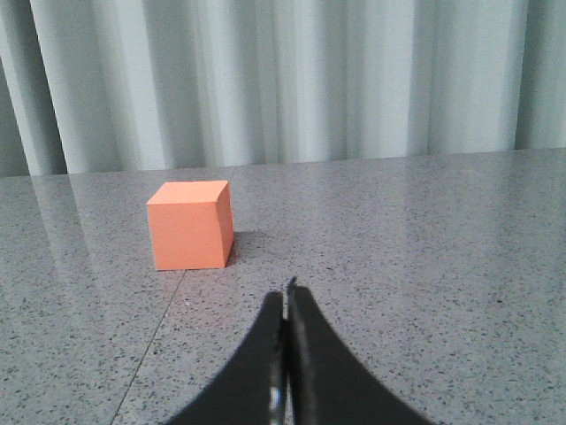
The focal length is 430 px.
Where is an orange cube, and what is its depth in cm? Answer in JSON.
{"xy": [189, 225], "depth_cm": 36.5}
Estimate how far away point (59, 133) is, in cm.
69.9
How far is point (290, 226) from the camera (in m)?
0.454
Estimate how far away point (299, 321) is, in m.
0.093
